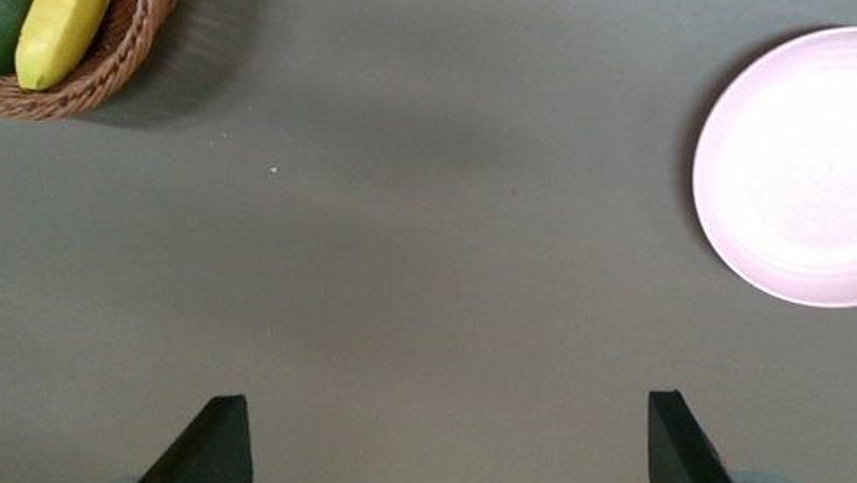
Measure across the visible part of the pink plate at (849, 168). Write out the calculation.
Physical size ≈ 19.5 cm
Edge pixels: (848, 28), (848, 305)
Size in the image = 305 − 28 = 277 px
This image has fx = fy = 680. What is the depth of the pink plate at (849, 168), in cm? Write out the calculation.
Depth = focal length × physical size ÷ size in the image = 680 × 19.5 ÷ 277 = 47.9 cm
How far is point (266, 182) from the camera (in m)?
0.530
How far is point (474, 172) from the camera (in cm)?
50.4
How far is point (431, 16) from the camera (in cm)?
47.9
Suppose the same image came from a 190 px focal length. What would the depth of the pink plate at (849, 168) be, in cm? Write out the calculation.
Depth = focal length × physical size ÷ size in the image = 190 × 19.5 ÷ 277 = 13.4 cm
